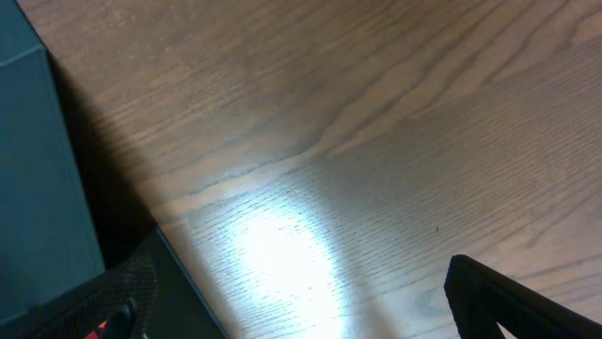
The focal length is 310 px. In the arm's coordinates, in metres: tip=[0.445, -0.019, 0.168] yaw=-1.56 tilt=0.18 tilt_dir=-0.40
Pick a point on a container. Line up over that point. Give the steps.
Container: pixel (37, 169)
Spot straight below the gripper: (284, 155)
Offset right in the image: about -0.176 m
Offset up in the image: about 0.002 m
Image right, in the arm's axes = (cos(yaw), sin(yaw)) = (cos(-1.56), sin(-1.56)) = (0.011, -1.000)
Image up, in the arm's axes = (-sin(yaw), cos(yaw)) = (1.000, 0.011)
Move = offset right * image right + offset up * image up = -0.176 * (0.011, -1.000) + 0.002 * (1.000, 0.011) = (0.000, 0.176) m
Target = tip + move = (0.445, -0.019) + (0.000, 0.176) = (0.445, 0.157) m
Distance to move = sqrt(0.000^2 + 0.176^2) = 0.176 m
Already lined up (within 0.02 m)? 0.176 >= 0.02, so no
